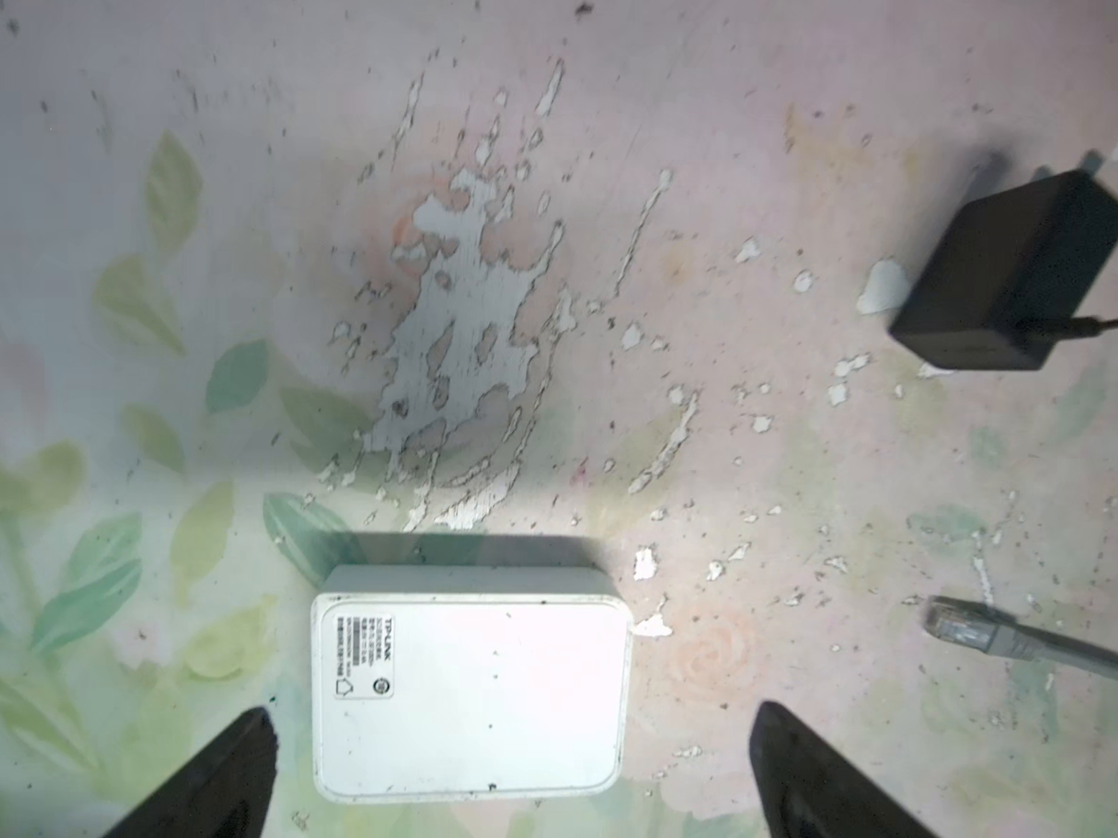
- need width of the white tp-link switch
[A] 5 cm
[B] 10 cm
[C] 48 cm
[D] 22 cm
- B
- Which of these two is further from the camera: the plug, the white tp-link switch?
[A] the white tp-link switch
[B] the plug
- B
